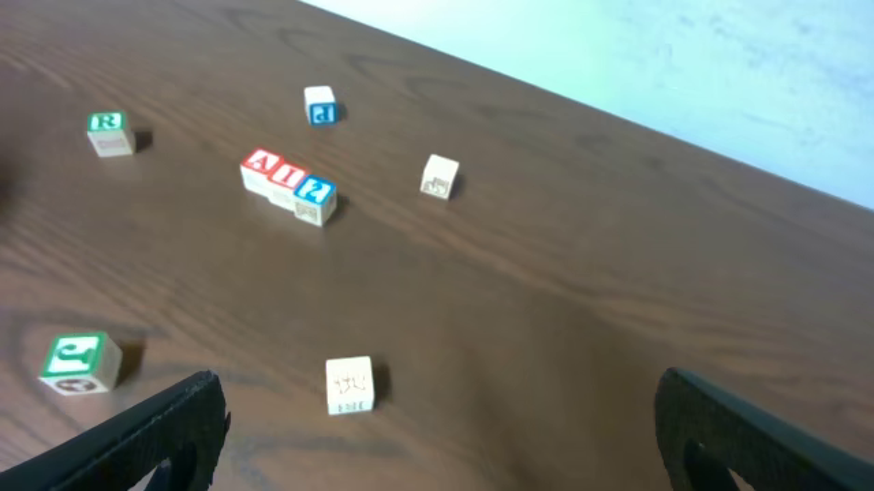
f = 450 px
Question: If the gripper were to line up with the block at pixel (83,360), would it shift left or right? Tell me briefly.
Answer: The block at pixel (83,360)? left.

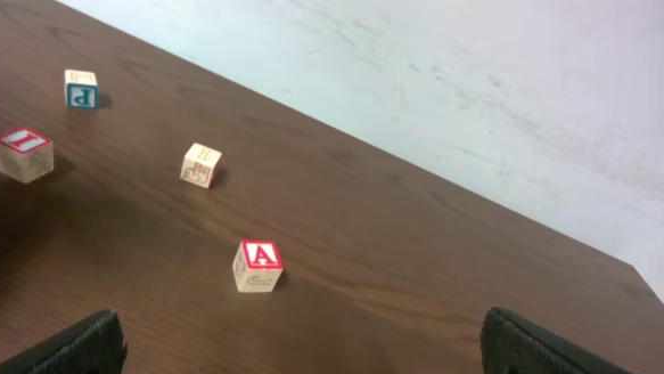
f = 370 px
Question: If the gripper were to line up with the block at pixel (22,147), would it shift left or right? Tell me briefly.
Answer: The block at pixel (22,147)? left.

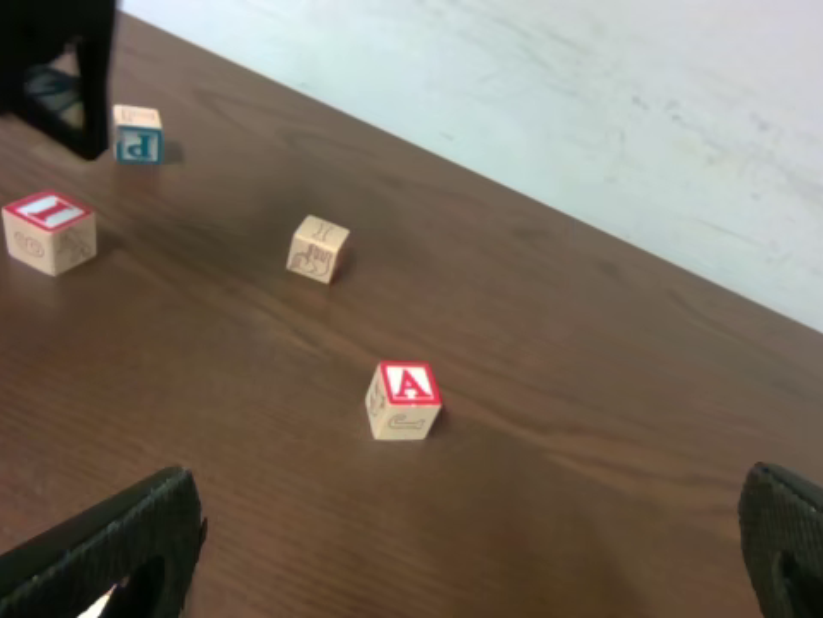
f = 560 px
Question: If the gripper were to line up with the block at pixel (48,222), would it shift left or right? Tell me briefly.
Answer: The block at pixel (48,222)? left.

